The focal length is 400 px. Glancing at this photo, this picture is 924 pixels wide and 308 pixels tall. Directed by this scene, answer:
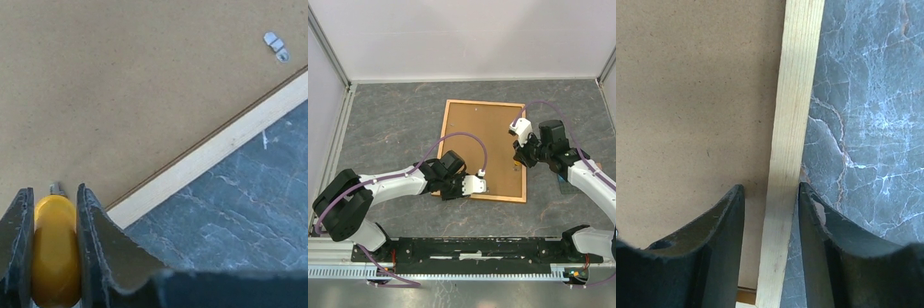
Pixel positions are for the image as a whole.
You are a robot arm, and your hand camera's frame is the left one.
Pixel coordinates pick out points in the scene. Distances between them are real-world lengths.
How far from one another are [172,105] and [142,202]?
0.219 feet

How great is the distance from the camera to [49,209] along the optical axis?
114 millimetres

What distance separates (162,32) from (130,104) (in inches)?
2.03

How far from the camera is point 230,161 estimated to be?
11.23 inches

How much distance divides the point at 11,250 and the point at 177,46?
0.212 m

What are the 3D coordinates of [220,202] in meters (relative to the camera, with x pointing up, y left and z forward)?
(-0.033, -0.042, 0.283)

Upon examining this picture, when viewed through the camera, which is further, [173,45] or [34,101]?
[173,45]

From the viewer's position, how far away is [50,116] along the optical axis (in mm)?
241

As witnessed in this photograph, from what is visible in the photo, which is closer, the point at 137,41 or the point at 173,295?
the point at 173,295

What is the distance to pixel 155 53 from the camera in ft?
0.865

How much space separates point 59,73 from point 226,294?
0.226 meters

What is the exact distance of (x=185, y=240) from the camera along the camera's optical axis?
0.277 m

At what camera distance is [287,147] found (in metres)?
0.296

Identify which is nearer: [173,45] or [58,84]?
[58,84]

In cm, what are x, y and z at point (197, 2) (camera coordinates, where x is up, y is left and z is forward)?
(10.0, -2.7, 27.3)

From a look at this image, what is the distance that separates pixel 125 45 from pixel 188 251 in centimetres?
14.2

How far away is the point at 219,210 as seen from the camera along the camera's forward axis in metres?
0.283

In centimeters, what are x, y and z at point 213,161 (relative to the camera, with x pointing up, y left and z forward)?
(-0.5, -3.6, 27.4)

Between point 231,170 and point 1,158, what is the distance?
15.3cm

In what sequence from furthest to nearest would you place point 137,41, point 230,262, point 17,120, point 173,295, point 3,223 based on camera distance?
1. point 230,262
2. point 137,41
3. point 17,120
4. point 3,223
5. point 173,295

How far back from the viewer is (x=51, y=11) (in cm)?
24.3

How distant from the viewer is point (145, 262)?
0.267 feet

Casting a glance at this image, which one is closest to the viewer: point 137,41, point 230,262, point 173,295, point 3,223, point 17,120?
point 173,295
